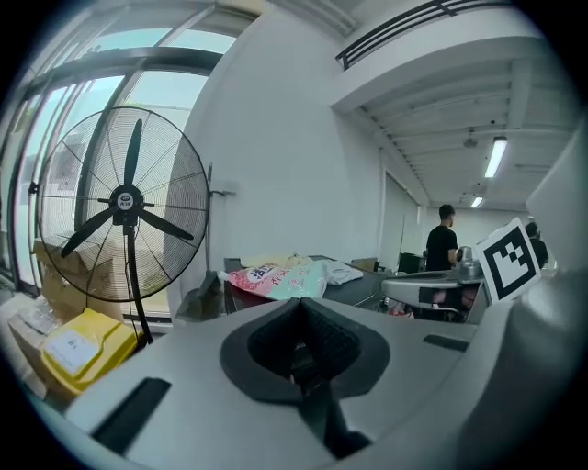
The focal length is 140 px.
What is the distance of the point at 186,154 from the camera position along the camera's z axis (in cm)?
51.6

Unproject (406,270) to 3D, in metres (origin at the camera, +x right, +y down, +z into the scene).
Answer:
(1.998, 0.674, 2.059)

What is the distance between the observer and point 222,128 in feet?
2.314

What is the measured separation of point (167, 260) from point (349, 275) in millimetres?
835

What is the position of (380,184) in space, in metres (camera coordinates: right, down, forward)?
(1.270, -0.713, 1.813)

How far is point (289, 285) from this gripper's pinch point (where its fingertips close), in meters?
0.191

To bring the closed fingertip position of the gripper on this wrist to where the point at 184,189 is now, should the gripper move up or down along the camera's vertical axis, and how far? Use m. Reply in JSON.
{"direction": "up", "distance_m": 0.265}

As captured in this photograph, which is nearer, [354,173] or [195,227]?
[195,227]

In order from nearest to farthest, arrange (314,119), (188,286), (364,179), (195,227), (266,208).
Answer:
(195,227)
(188,286)
(266,208)
(314,119)
(364,179)

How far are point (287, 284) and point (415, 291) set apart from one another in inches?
9.31

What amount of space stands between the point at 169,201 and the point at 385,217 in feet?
9.488

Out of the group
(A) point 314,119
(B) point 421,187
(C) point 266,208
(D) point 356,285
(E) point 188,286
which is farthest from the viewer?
(B) point 421,187

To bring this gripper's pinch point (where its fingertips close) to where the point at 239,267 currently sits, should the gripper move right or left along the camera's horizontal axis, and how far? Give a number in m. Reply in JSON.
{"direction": "left", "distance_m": 0.218}

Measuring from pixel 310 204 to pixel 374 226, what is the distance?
1187 mm

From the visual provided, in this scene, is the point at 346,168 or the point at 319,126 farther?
the point at 346,168

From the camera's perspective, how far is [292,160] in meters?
1.001

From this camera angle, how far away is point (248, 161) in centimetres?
83.1

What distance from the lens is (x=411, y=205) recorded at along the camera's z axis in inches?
132.27

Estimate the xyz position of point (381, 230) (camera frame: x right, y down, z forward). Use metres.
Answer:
(1.280, -0.030, 1.862)

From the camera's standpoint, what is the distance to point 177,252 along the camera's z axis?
1.786 feet

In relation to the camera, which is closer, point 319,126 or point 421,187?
point 319,126

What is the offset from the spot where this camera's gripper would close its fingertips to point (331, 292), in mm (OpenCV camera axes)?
(95, 118, 264)

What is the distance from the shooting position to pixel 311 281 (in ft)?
0.950

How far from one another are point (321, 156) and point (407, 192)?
3349mm

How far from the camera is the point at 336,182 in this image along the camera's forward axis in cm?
128.2

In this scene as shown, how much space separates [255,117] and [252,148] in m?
0.259

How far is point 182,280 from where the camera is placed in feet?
2.132
